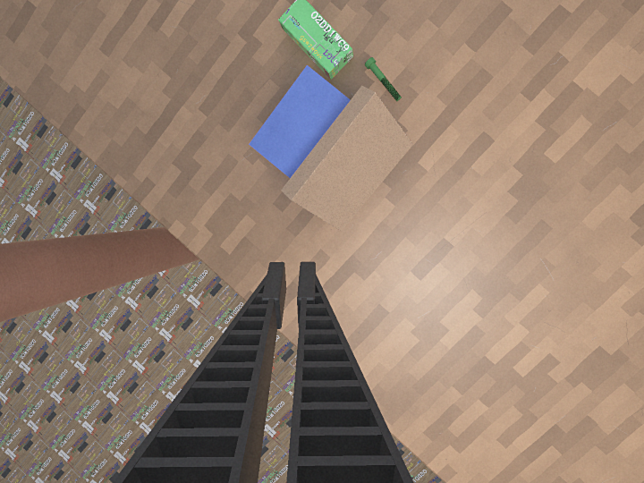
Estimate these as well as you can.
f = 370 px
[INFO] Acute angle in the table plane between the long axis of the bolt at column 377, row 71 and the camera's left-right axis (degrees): 51°
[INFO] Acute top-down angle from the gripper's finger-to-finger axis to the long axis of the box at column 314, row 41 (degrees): 47°
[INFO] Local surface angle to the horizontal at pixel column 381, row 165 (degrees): 54°
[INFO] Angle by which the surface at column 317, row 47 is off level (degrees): 0°
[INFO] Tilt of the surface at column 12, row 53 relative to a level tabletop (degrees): 0°
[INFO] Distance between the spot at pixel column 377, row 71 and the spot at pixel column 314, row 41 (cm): 5.9 centimetres
